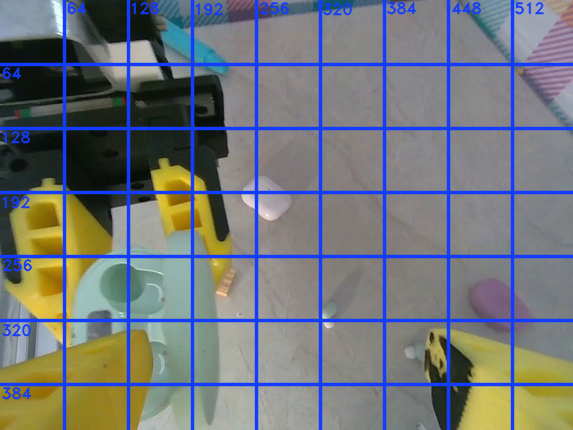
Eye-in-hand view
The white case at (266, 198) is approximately 5.9 cm in width.
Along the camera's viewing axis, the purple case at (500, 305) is 37.3 cm out.
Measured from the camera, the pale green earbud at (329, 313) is 37.8 cm away.
